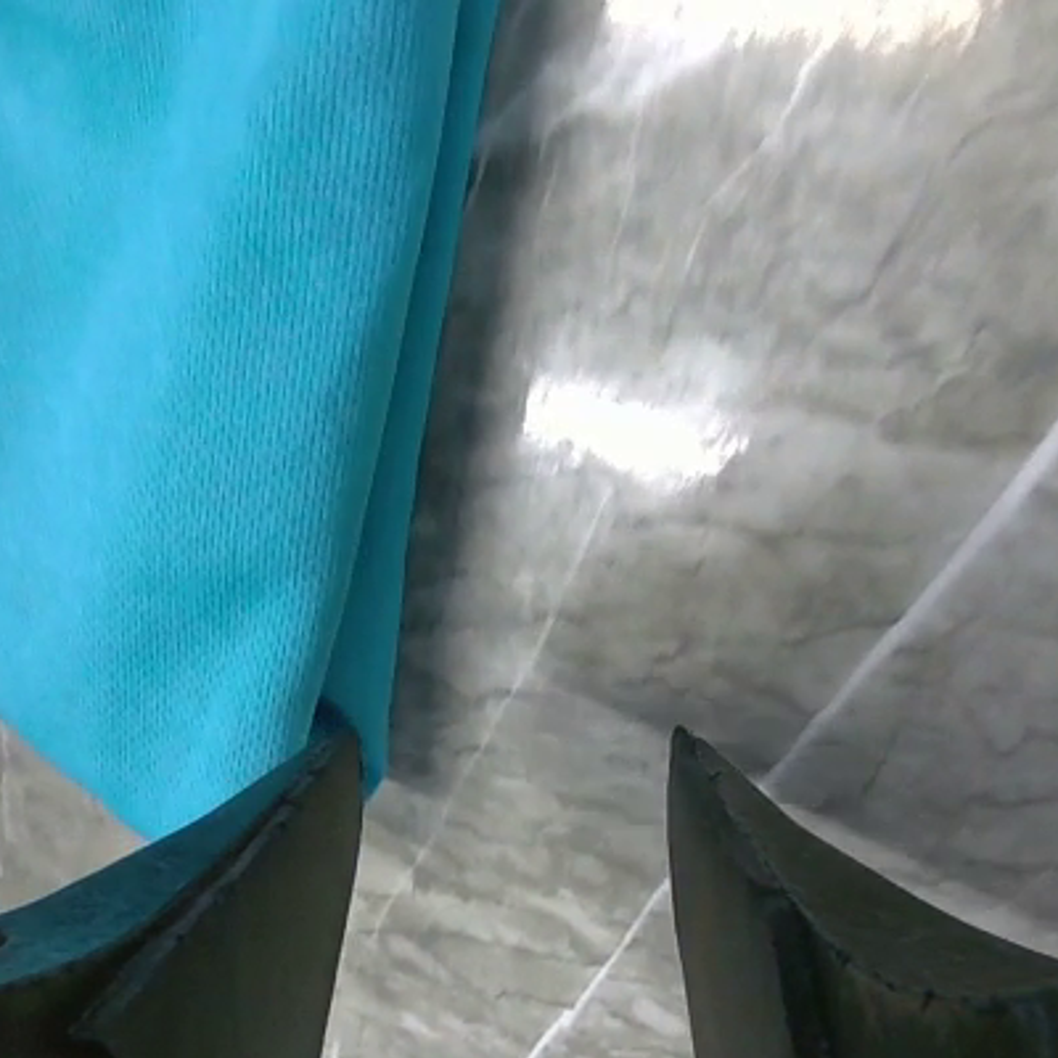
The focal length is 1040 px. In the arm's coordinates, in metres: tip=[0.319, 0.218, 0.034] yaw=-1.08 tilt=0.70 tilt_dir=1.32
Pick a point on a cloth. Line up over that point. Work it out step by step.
Cloth: at (64, 289)
Going straight down, the gripper lands at: (582, 701)
Gap right in the picture: about -0.073 m
Gap up in the picture: about 0.061 m
Picture right, in the arm's axes = (cos(yaw), sin(yaw)) = (cos(-1.08), sin(-1.08)) = (0.471, -0.882)
Picture up, in the arm's axes = (-sin(yaw), cos(yaw)) = (0.882, 0.471)
Move = gap right * picture right + gap up * picture up = -0.073 * (0.471, -0.882) + 0.061 * (0.882, 0.471) = (0.019, 0.093) m
Target = tip + move = (0.319, 0.218) + (0.019, 0.093) = (0.338, 0.311) m
Length of the move = sqrt(0.019^2 + 0.093^2) = 0.095 m
Lined up to begin with (within 0.02 m)? 0.095 >= 0.02, so no
